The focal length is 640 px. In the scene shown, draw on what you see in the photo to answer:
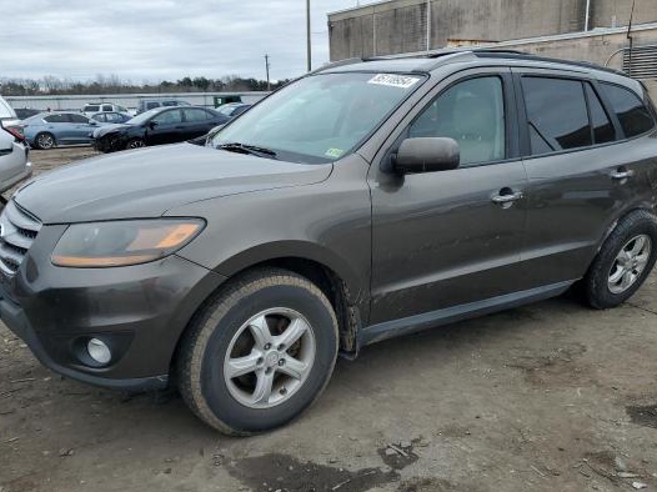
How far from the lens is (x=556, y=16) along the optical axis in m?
42.4

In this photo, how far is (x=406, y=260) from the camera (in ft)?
10.7

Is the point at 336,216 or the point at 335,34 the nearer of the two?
the point at 336,216

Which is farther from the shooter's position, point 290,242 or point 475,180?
point 475,180

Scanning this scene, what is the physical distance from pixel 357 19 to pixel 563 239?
187ft

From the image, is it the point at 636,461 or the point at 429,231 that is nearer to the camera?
the point at 636,461

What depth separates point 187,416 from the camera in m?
3.18

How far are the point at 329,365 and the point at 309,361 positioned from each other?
0.13m

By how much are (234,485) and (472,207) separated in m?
1.88

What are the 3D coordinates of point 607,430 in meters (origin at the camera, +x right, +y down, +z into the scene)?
(1.33, 0.88, 3.05)

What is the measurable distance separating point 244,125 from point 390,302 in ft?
5.15

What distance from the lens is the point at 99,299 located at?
252 cm

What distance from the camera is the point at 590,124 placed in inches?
169

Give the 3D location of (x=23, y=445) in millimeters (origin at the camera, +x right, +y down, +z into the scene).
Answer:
(-1388, 906, 2912)

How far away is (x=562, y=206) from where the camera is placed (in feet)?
13.0

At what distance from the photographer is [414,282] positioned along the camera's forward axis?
3.34 meters

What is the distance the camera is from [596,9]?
1599 inches

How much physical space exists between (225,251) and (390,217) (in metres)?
0.91

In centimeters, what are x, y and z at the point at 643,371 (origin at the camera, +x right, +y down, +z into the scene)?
(184, 73, 372)

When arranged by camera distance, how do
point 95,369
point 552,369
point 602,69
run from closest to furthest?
point 95,369, point 552,369, point 602,69

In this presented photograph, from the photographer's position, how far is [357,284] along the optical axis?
312 centimetres

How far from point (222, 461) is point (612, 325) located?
9.74 ft

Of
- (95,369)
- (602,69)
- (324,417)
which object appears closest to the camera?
(95,369)
